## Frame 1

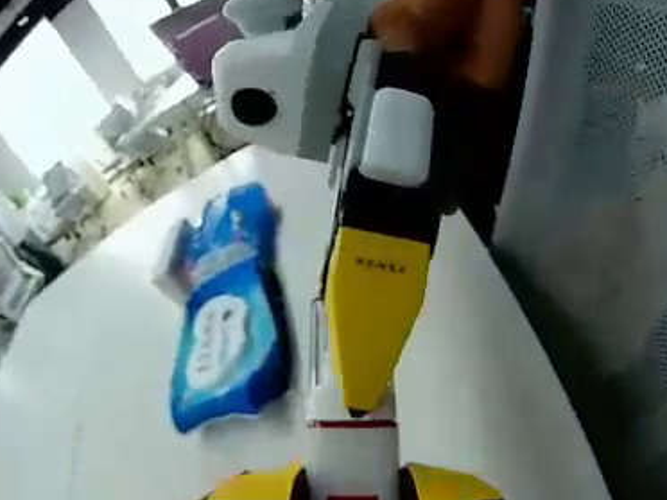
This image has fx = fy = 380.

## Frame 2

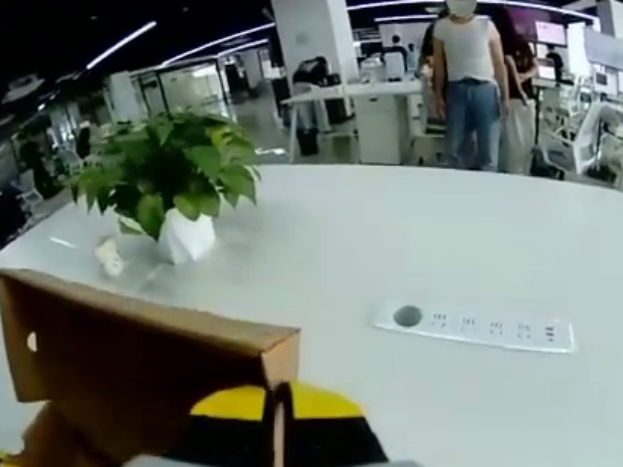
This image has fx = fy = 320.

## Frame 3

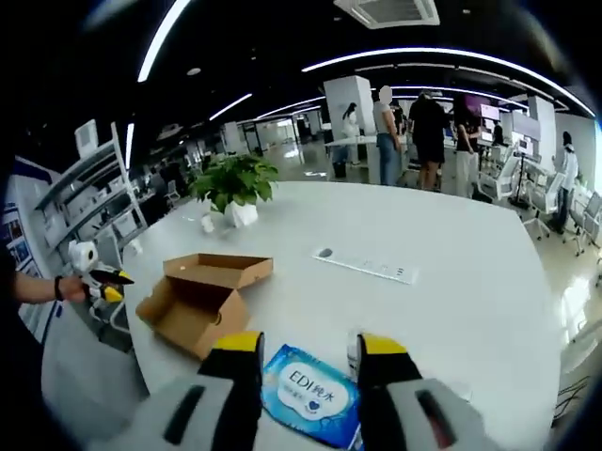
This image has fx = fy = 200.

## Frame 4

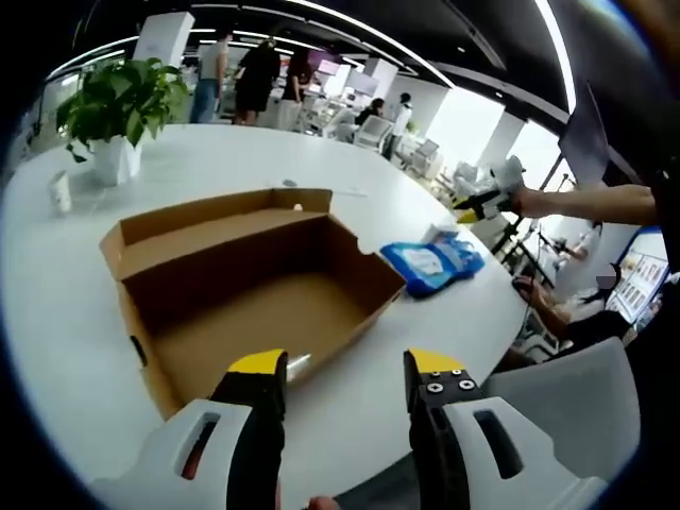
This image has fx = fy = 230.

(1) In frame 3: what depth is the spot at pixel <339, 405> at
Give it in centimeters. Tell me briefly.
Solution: About 20.0 cm from the camera.
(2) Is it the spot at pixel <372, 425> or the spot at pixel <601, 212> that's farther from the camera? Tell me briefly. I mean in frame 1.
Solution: The farther one is the spot at pixel <601, 212>.
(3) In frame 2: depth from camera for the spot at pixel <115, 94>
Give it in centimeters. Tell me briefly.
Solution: Maybe 466.1 cm.
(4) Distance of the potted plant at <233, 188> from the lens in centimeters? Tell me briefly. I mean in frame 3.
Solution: That's 69.9 cm.
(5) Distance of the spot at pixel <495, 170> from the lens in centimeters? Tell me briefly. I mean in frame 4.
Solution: It's roughly 37.5 cm from the lens.
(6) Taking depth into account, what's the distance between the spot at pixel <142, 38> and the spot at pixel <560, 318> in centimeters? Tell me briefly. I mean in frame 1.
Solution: It comes to 518.9 cm.
